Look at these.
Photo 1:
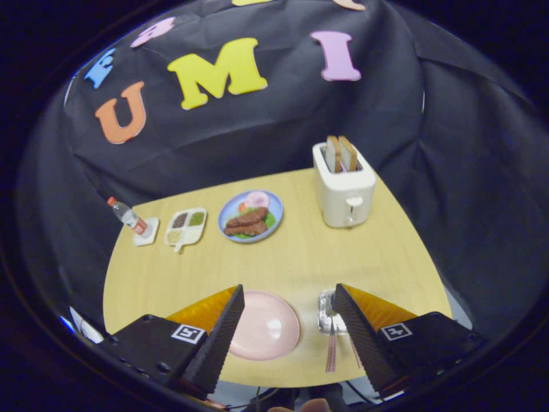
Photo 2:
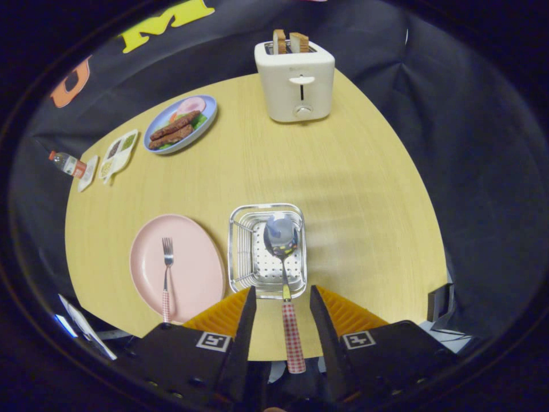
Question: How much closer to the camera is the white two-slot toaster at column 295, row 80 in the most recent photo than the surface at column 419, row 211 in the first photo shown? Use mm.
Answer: 615 mm

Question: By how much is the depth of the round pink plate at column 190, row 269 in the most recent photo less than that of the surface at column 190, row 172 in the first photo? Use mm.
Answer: 505 mm

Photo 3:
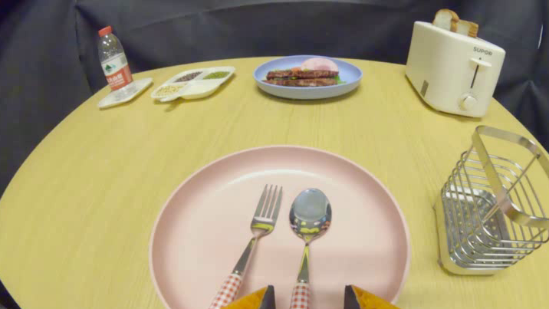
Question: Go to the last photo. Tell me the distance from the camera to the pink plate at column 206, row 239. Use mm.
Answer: 183 mm

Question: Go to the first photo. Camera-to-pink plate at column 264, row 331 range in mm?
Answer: 302 mm

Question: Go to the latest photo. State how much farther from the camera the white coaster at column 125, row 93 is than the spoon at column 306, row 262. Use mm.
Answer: 314 mm

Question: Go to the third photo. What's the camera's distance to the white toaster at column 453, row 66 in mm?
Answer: 284 mm

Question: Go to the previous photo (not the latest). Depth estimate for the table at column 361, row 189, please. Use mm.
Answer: 275 mm

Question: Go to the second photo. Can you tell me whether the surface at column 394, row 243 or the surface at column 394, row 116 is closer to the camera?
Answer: the surface at column 394, row 243

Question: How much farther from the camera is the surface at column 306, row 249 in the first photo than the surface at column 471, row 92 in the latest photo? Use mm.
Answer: 149 mm

